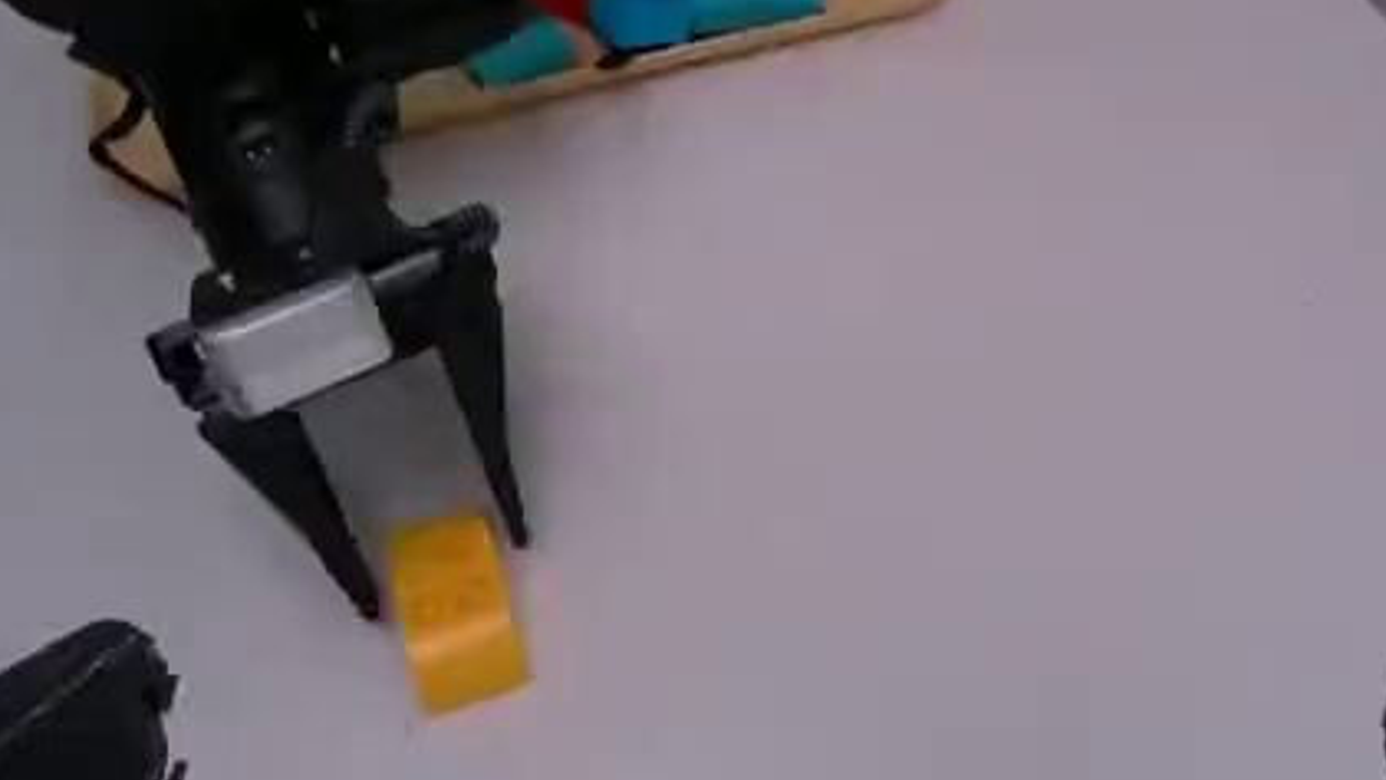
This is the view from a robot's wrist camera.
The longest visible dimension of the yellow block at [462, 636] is 0.055 meters.
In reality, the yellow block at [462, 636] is 0.032 meters wide.
